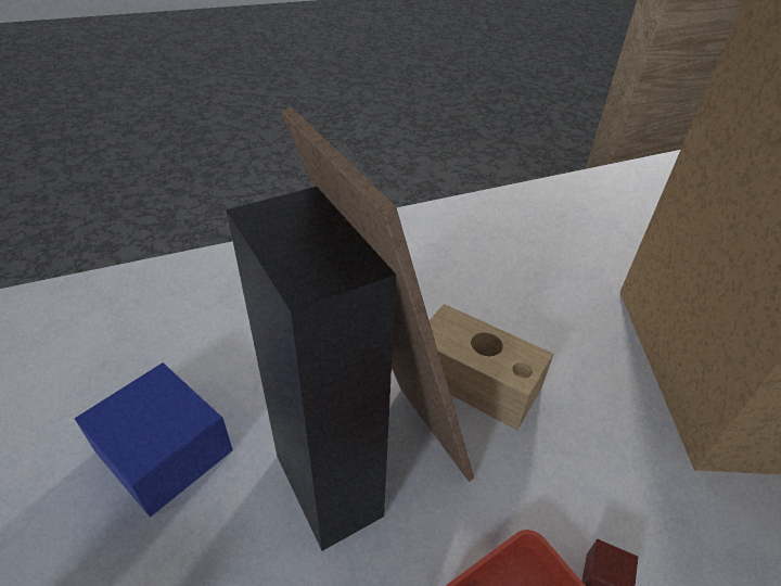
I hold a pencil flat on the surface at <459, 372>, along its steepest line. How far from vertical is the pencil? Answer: 0 deg
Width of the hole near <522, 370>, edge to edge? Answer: 1.3 centimeters
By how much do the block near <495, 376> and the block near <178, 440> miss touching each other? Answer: 12.9 centimeters
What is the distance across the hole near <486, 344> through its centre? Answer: 2.1 centimeters
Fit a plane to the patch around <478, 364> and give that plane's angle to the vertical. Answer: 89 deg
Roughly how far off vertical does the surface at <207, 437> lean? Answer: 0 deg
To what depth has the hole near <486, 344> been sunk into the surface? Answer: 1.8 centimeters
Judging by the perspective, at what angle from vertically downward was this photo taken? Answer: 48 deg
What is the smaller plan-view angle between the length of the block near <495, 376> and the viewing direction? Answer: 58 deg
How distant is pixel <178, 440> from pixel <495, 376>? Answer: 18.9 centimeters
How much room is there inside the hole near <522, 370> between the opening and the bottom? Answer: 0.4 centimeters
